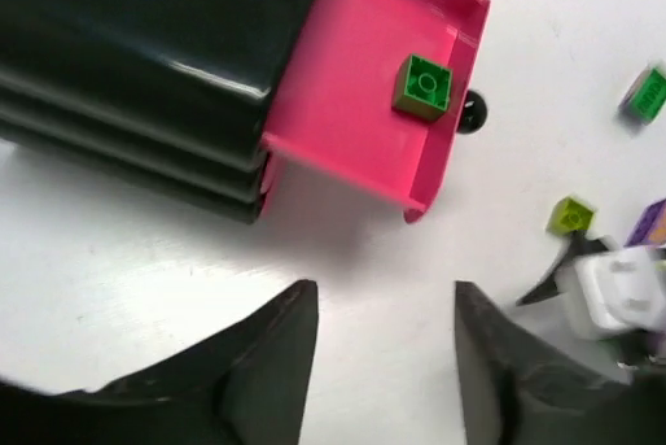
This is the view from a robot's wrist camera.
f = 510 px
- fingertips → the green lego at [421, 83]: 22.3 centimeters
